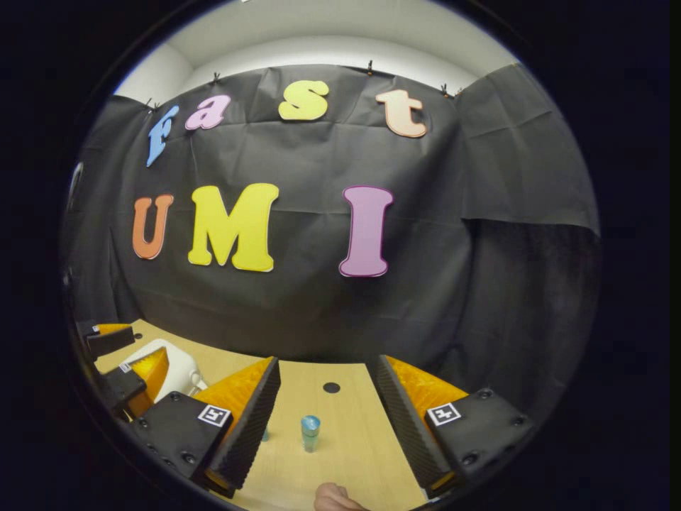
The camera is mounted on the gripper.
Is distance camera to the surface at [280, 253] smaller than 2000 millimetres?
yes
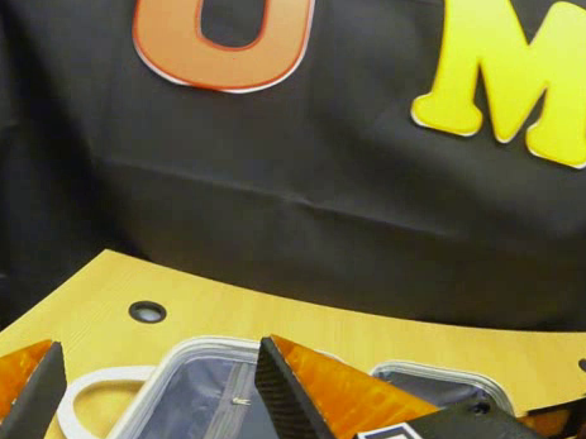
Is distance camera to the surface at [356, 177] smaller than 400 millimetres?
no
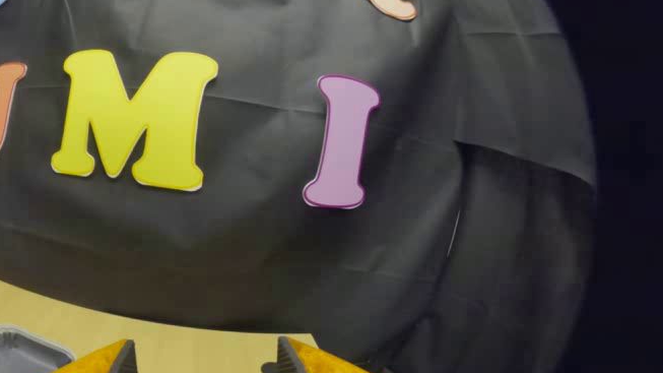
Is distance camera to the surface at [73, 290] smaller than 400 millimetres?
no
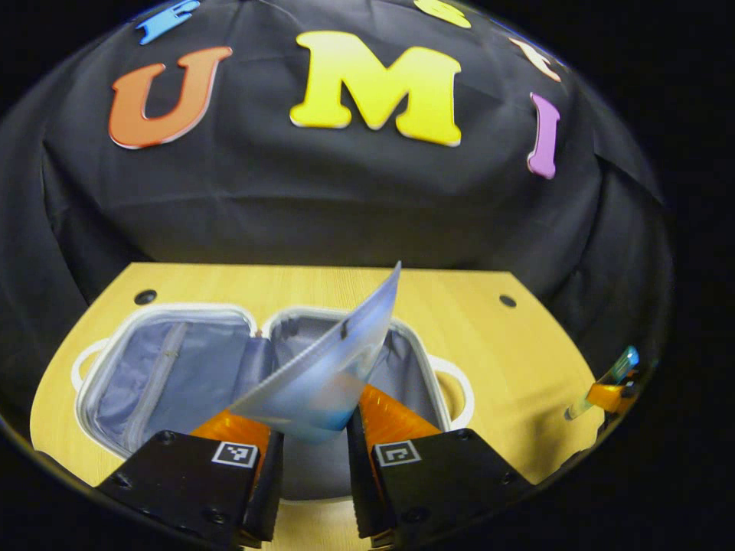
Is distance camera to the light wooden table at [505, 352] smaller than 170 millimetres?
no
